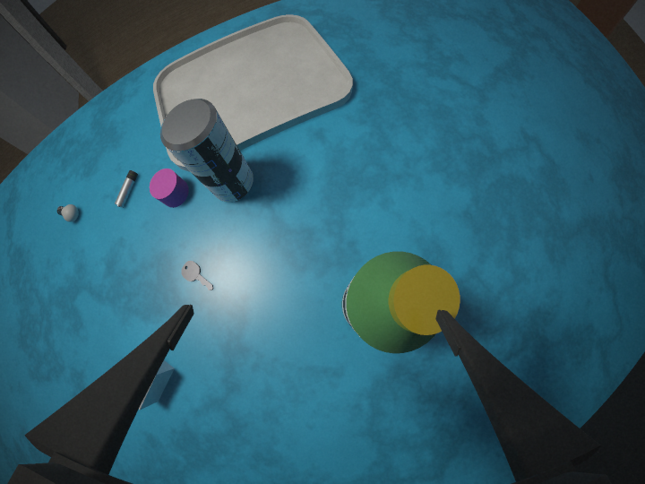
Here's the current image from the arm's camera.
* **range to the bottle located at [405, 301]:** 123 millimeters
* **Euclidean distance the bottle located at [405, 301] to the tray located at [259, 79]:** 381 millimeters
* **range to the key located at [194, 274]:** 325 millimeters
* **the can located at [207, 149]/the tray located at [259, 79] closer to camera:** The can
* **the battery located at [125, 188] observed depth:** 343 millimeters
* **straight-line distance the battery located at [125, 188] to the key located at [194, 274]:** 159 millimeters
